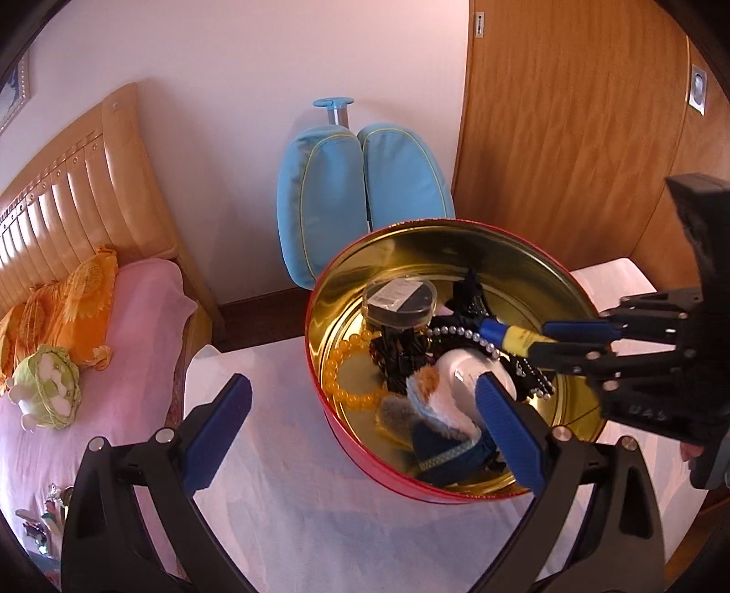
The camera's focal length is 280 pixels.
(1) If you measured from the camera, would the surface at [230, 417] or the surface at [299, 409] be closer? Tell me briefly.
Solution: Looks like the surface at [230, 417].
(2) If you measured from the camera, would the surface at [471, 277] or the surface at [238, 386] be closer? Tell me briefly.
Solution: Looks like the surface at [238, 386].
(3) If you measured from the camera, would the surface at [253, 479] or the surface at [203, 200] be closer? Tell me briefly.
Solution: Looks like the surface at [253, 479].
